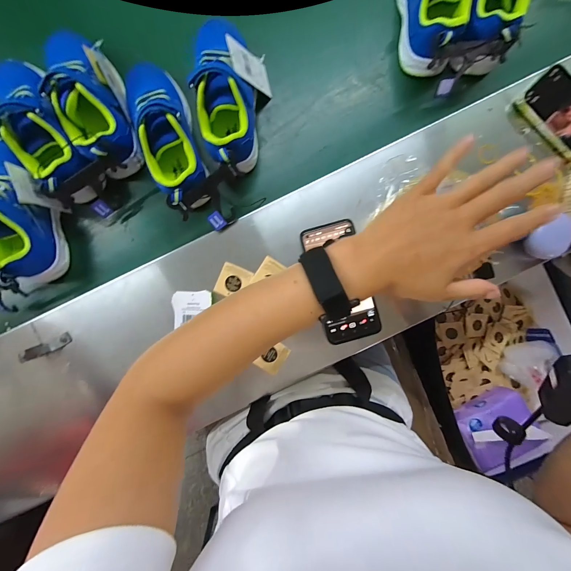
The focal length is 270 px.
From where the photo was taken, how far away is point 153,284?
39.7 cm

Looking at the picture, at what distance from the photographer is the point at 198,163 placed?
1.165 feet

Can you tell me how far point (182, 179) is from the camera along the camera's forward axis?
0.340 metres

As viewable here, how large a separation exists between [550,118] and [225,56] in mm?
434

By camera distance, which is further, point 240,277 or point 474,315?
point 474,315

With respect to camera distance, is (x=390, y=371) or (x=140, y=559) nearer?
(x=140, y=559)

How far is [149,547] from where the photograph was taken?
14.2cm

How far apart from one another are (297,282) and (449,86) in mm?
385

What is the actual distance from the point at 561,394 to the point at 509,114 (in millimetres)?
375

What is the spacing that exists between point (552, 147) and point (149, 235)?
23.17 inches

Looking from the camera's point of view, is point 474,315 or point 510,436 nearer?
point 510,436

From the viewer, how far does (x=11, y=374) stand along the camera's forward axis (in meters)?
0.534

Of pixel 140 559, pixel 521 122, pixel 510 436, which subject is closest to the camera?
pixel 140 559

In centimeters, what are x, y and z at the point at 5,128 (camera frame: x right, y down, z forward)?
(-33.8, -19.0, 32.9)

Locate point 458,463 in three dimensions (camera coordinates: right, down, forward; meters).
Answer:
(0.326, 0.337, 0.515)

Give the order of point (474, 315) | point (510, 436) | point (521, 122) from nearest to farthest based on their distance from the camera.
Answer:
1. point (510, 436)
2. point (521, 122)
3. point (474, 315)

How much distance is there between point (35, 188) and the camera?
0.352m

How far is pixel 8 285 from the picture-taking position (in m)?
0.338

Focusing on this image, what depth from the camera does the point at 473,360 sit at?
1.845ft

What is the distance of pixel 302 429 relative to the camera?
28.8cm

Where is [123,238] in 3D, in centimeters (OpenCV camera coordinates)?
(-24.0, -7.0, 40.5)

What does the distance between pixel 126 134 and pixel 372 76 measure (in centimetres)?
36.4

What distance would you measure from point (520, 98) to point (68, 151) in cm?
60.1
